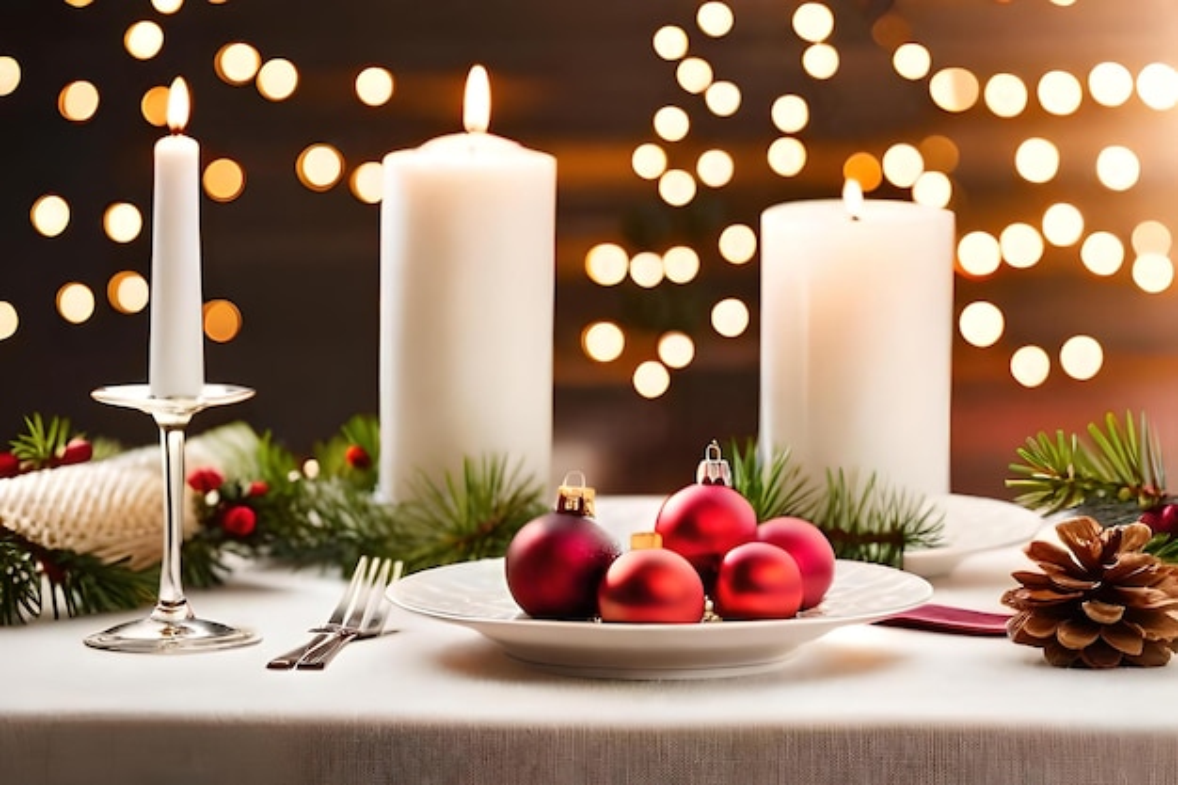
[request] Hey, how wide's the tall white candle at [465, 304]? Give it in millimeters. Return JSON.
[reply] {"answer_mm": 99}
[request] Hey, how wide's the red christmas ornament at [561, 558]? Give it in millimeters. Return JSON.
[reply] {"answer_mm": 47}
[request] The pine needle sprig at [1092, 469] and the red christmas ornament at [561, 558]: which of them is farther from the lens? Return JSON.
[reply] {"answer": "pine needle sprig"}
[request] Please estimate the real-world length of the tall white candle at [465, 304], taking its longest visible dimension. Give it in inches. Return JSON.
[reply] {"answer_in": 9.3}
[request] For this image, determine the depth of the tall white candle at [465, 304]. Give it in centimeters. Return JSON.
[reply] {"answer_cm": 144.8}
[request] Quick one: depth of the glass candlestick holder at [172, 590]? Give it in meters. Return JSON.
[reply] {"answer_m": 1.244}
